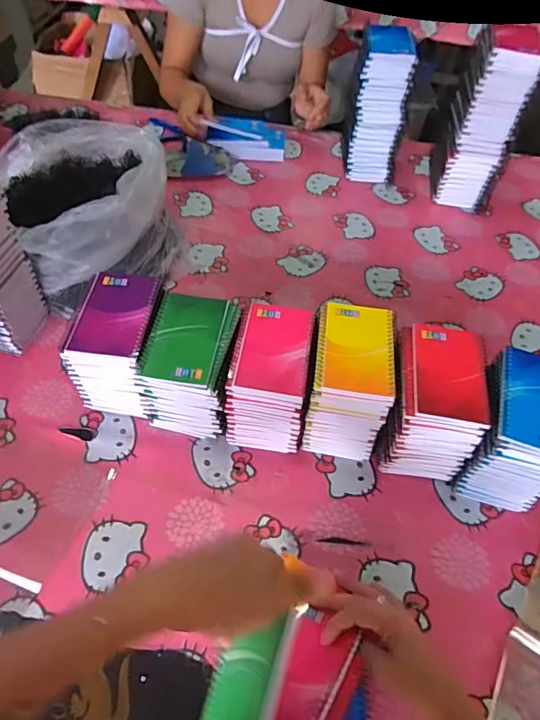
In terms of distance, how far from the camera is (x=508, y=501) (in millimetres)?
596

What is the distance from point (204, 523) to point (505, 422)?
0.363m

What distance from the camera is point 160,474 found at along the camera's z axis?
0.615m

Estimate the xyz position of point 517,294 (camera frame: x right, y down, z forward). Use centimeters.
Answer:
(44.6, -11.8, 86.3)

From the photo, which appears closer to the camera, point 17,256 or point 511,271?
point 17,256

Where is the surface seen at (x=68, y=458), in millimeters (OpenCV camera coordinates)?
(-260, 127, 619)

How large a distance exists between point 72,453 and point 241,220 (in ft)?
1.797

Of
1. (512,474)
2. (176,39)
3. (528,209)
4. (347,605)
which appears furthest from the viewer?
(176,39)

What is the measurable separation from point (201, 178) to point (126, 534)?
740mm

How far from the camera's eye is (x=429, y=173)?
1069 millimetres

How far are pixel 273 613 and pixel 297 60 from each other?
131.9 cm

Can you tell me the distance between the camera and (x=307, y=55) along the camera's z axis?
124.3 cm

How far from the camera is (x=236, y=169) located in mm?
1039

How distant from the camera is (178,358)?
548 mm

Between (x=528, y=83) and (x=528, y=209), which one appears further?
(x=528, y=209)

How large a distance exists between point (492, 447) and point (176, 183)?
2.610 ft

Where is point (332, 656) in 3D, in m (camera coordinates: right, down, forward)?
(0.061, 0.286, 0.461)

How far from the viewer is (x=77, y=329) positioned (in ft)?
1.839

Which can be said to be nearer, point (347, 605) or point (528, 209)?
point (347, 605)

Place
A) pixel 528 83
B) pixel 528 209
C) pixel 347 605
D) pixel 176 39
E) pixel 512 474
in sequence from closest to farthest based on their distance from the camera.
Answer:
pixel 347 605 < pixel 512 474 < pixel 528 83 < pixel 528 209 < pixel 176 39

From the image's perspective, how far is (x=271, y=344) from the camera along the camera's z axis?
578 mm

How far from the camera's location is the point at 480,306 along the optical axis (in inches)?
32.74

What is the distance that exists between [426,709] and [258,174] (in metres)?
0.957
